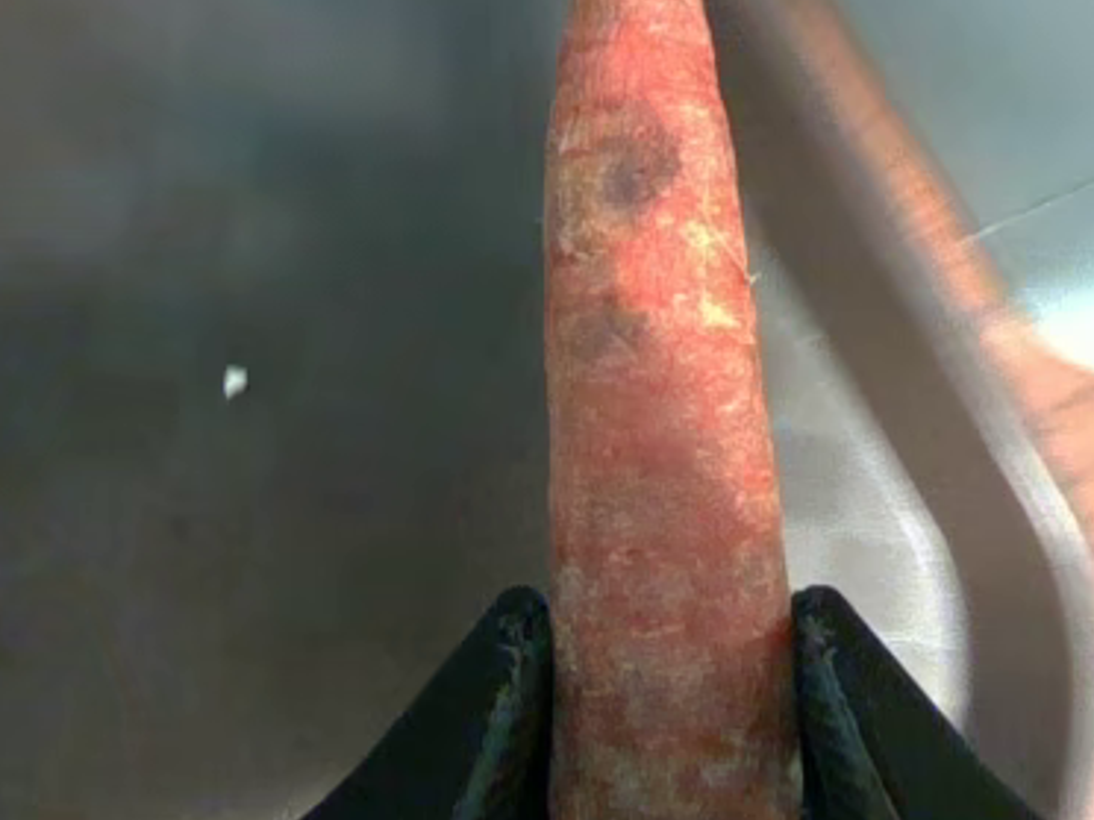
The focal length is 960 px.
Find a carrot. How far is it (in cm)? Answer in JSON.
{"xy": [671, 677], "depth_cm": 7.6}
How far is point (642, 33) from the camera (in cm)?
9.4
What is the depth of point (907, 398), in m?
0.133
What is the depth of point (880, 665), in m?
0.075
